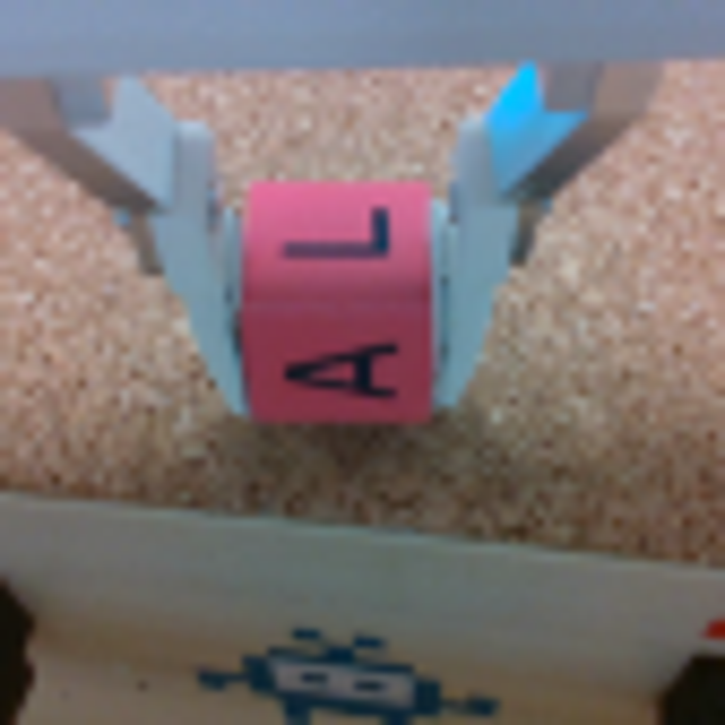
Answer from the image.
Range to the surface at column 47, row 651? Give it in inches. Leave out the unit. 10.8
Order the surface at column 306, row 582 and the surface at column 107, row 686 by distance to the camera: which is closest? surface at column 306, row 582
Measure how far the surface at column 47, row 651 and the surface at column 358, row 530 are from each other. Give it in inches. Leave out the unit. 5.5
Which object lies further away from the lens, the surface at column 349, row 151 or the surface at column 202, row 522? surface at column 349, row 151
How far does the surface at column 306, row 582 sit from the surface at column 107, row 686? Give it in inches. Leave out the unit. 4.9
